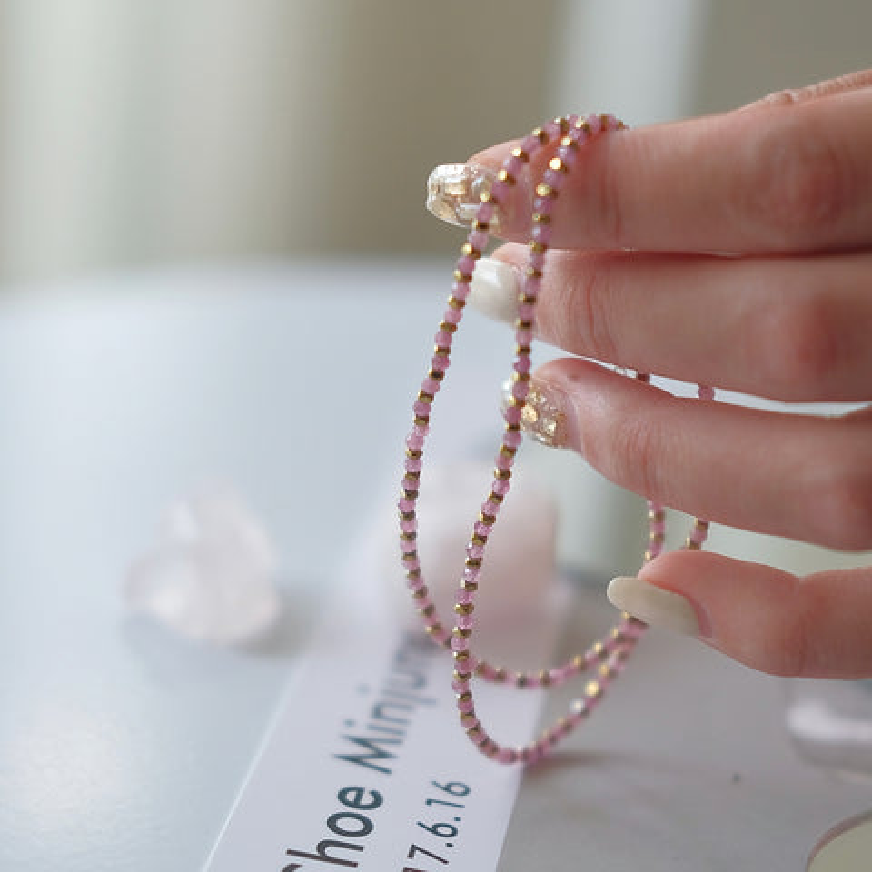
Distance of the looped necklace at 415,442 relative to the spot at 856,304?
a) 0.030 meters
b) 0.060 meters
b

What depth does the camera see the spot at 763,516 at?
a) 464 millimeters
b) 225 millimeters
b

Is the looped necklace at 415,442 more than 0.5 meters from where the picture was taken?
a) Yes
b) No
b

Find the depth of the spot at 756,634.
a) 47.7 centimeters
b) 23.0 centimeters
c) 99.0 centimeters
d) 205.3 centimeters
b

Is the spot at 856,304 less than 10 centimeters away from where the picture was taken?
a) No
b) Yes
a

